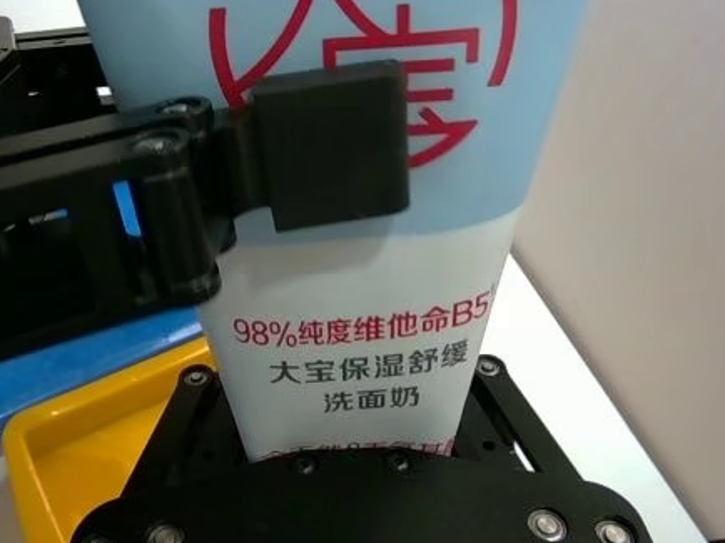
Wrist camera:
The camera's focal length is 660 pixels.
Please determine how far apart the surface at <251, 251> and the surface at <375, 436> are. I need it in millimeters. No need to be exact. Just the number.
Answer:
49
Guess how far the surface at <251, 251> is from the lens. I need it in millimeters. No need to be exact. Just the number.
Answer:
96
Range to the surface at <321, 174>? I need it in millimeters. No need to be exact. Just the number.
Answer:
83
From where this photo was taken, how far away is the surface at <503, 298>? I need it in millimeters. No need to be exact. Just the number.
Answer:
547
